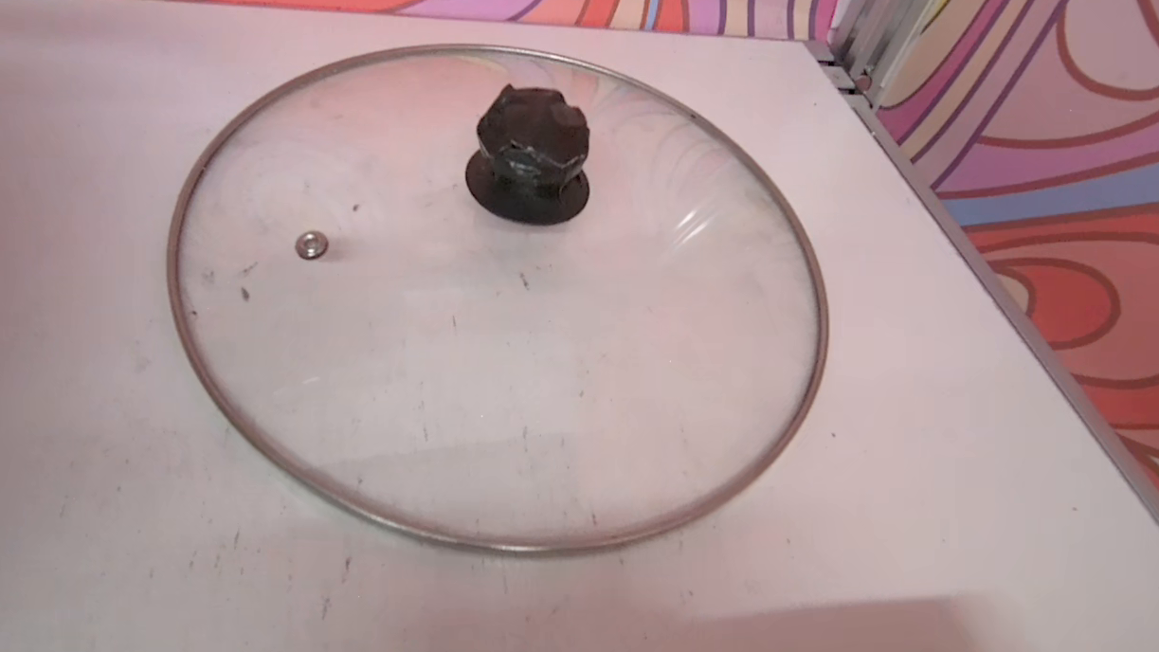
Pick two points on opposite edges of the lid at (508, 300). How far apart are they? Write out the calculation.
Physical size ≈ 24.3 cm
Opposite edges: (172, 233), (822, 363)
Size in pixels = √((822 - 172)² + (363 - 233)²) = 663 px
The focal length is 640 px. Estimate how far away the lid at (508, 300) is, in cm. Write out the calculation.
Distance = focal length · physical size / size in pixels = 640 · 24.3 / 663 = 23.5 cm
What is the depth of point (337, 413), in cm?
19.6
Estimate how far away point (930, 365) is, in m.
0.255
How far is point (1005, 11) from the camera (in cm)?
33.2
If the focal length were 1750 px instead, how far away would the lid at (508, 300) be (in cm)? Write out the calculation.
Distance = focal length · physical size / size in pixels = 1750 · 24.3 / 663 = 64.1 cm
